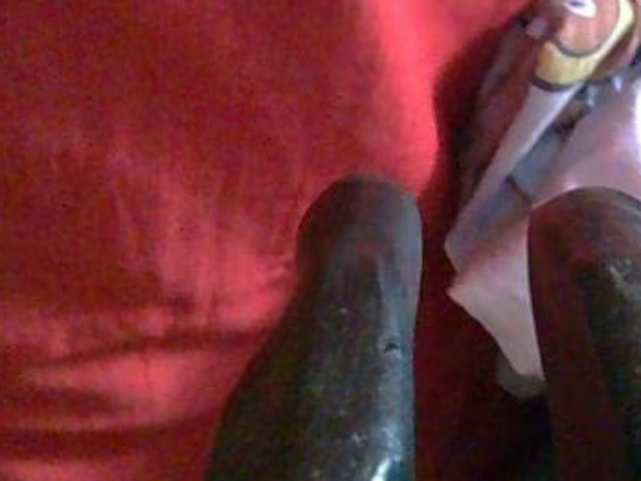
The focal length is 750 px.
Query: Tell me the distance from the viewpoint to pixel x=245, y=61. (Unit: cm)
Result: Approximately 16.8cm.
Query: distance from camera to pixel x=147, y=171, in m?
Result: Approximately 0.188m.
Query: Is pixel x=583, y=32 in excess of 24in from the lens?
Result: No.
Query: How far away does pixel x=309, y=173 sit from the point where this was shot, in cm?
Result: Approximately 22.0cm.
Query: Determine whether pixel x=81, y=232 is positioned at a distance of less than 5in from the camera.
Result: No.
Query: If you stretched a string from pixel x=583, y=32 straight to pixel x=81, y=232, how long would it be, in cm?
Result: Approximately 18.6cm.
